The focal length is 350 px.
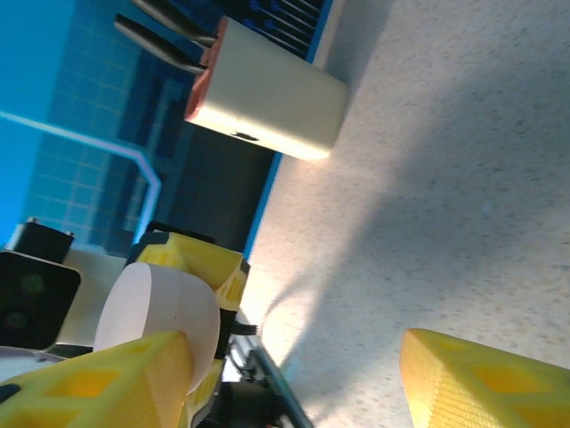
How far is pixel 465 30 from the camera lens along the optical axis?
1.131 feet

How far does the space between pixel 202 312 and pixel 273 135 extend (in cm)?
41.4

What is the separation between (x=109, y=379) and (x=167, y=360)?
0.045 feet

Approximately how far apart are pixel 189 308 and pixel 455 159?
294 millimetres

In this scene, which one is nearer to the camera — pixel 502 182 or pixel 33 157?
pixel 502 182

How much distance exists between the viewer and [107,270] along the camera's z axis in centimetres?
20.1

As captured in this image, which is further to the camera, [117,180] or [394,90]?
[117,180]

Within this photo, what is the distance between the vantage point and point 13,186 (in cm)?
58.6

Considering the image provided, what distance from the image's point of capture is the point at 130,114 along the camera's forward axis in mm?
634

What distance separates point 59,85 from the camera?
22.92 inches

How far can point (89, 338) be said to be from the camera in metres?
0.18

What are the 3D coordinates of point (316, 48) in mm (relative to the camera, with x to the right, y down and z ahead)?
(61, -339, 696)

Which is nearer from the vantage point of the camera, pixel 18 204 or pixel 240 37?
pixel 240 37

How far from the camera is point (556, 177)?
0.24 m

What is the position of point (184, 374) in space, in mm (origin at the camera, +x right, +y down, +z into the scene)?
(-27, 43, 94)

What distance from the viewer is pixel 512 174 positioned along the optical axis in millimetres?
265

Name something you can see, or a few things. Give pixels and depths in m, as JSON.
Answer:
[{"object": "case", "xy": [160, 312], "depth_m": 0.097}]

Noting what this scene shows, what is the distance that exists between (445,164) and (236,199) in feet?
1.62
